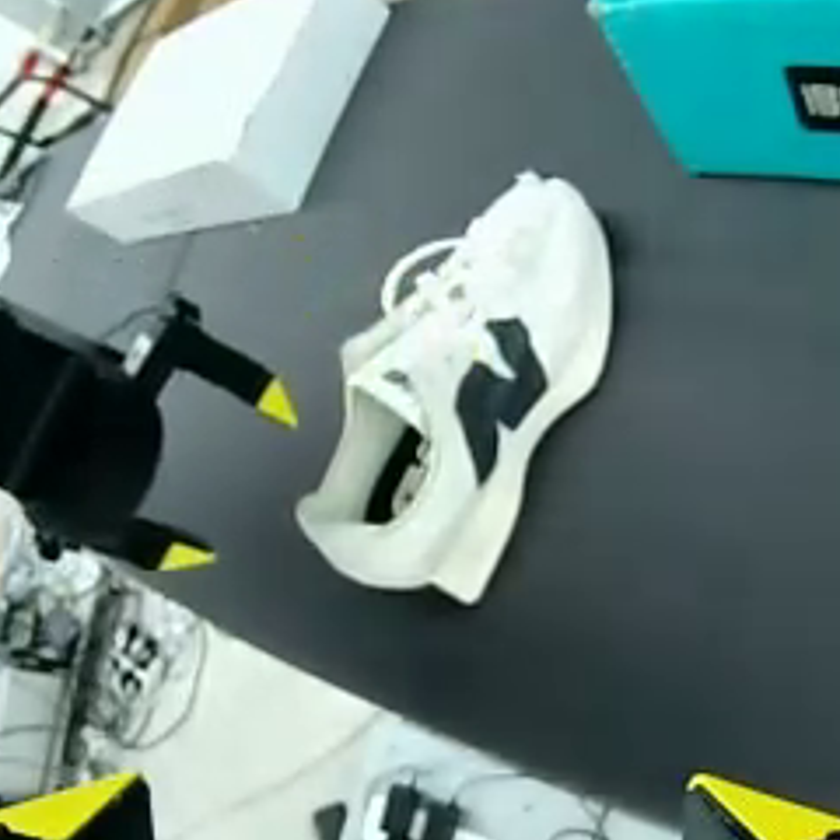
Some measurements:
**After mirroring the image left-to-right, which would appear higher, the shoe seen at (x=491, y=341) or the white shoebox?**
the white shoebox

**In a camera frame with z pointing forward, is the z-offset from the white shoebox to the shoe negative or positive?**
negative

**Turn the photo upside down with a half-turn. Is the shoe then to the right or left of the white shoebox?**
left

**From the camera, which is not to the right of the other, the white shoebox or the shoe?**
the white shoebox

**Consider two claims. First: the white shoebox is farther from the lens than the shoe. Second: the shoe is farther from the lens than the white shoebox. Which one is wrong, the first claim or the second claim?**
the second claim

